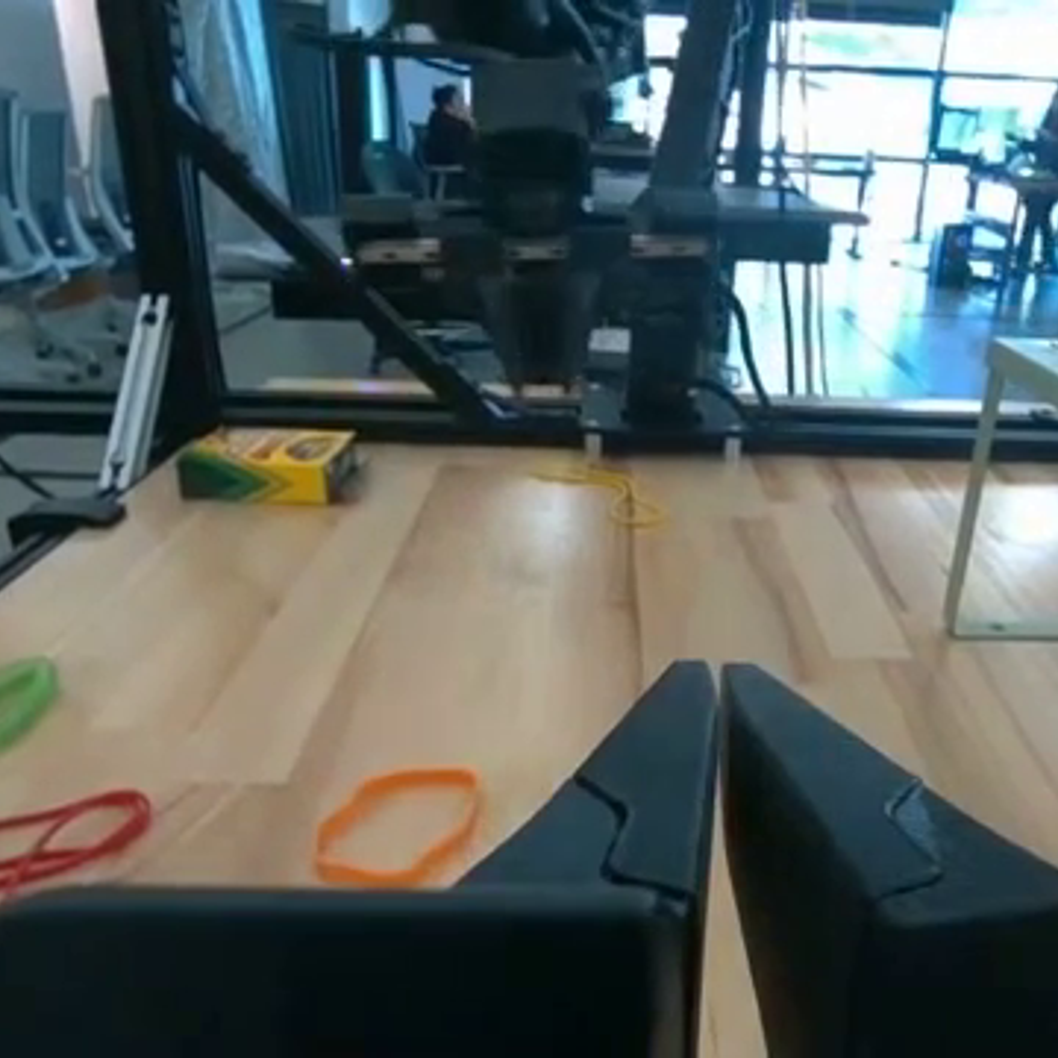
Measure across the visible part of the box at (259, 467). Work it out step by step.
True size ≈ 11.4 cm
Edge pixels: (177, 467), (360, 467)
Size in pixels = 360 - 177 = 183 px
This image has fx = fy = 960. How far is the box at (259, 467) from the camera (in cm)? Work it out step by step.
Distance = focal length * true size / size in pixels = 960 * 11.4 / 183 = 59.8 cm
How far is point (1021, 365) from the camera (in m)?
0.406
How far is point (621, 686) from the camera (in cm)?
43.7
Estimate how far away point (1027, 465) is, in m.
0.756
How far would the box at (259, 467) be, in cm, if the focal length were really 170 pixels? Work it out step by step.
Distance = focal length * true size / size in pixels = 170 * 11.4 / 183 = 10.6 cm
